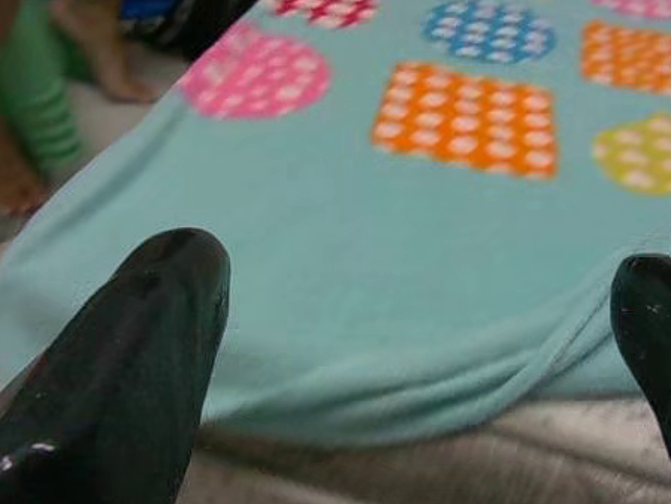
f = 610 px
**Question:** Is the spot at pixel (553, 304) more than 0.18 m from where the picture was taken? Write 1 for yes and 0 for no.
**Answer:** 1

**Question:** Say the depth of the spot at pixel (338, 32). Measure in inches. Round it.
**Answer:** 22 in

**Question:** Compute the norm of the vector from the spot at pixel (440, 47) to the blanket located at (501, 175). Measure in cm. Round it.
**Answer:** 20 cm

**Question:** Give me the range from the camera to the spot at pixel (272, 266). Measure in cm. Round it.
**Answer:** 34 cm

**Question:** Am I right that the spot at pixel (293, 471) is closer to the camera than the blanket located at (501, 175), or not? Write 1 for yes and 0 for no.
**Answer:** 1

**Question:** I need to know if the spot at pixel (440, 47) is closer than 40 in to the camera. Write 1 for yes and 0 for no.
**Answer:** 1

